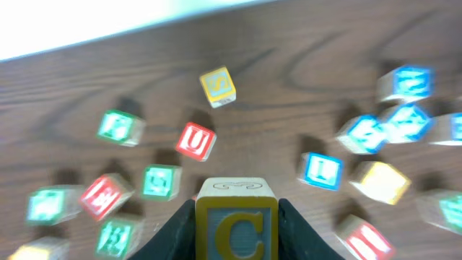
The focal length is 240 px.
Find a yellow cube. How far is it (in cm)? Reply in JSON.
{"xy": [379, 180], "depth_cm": 22.8}
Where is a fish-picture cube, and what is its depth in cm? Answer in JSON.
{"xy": [215, 79], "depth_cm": 24.6}
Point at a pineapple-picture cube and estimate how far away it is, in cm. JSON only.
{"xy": [162, 175], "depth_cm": 23.3}
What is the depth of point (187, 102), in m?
0.28
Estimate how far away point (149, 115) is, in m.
0.27
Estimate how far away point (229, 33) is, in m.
0.29
